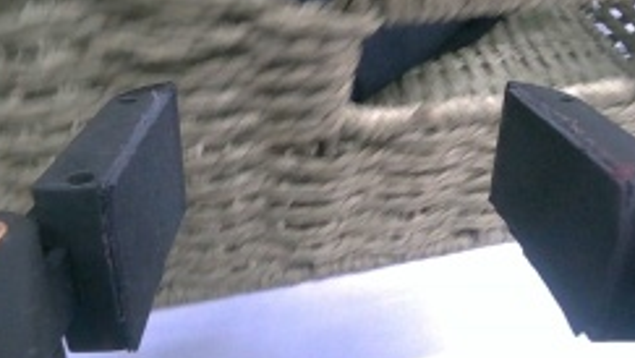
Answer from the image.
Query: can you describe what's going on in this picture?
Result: a gripper with two dark, blocky fingers is open in front of a woven, tan-brown basket. the basket has an opening in its side with something dark showing through it, and there's a pale, bright surface below. the picture is a bit blurry.
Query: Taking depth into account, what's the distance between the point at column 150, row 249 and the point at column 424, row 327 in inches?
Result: 4.4 inches
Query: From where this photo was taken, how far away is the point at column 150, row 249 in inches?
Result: 3.5 inches
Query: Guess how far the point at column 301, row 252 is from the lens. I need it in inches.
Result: 6.5 inches
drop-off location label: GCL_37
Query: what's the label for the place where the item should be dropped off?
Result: the drop-off label is GCL_37.
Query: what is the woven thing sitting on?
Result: a pale, smooth surface
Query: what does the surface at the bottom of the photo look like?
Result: it's a plain, bright whitish surface with a slight blue-purple tint.
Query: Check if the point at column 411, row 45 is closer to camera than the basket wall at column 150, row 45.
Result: no
